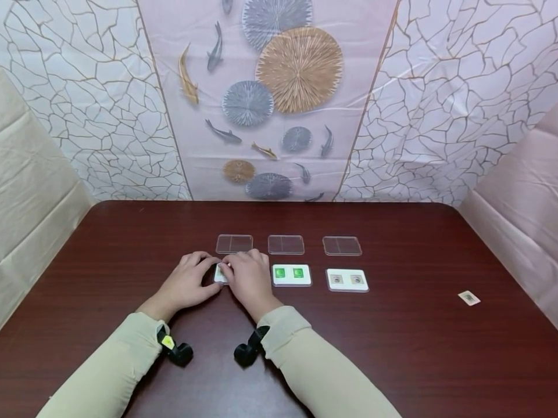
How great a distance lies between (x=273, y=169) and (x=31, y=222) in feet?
1.687

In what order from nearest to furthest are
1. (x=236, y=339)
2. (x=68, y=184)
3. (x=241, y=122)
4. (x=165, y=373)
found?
(x=165, y=373) → (x=236, y=339) → (x=241, y=122) → (x=68, y=184)

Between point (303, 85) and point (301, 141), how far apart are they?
12.8cm

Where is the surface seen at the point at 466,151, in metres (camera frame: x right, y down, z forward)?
(0.407, -0.140, 0.639)

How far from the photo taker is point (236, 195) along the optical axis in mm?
757

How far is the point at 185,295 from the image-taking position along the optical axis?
0.492 m

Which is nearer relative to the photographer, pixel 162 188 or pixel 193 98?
pixel 193 98

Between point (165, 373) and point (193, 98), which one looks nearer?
point (165, 373)

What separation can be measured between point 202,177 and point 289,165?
0.223 metres

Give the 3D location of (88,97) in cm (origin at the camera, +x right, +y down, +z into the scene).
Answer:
(-37.1, -24.1, 52.3)

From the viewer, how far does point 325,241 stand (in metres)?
0.677

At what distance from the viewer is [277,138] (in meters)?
0.601

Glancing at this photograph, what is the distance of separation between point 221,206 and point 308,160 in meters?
0.292

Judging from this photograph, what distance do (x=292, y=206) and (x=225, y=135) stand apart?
30.2 cm

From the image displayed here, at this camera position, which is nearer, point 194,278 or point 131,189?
point 194,278

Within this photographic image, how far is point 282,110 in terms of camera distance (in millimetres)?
552

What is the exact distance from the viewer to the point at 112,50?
460mm

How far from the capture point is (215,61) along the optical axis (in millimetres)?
475

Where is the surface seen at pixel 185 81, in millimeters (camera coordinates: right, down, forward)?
(-170, -258, 500)

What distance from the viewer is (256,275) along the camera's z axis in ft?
1.702

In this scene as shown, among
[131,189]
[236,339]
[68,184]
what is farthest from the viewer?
[131,189]

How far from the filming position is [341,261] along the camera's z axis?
628 mm

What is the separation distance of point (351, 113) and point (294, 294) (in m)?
0.415
